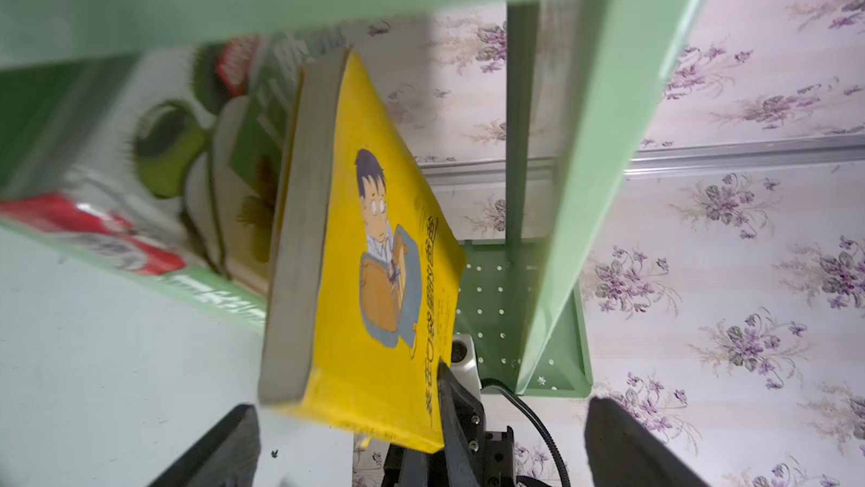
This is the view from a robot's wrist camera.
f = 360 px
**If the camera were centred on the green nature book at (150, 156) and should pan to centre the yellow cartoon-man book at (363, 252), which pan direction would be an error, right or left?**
left

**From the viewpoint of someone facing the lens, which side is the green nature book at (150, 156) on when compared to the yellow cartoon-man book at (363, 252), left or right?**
right

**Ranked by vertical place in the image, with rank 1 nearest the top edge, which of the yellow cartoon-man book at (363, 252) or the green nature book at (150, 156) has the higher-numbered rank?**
the yellow cartoon-man book

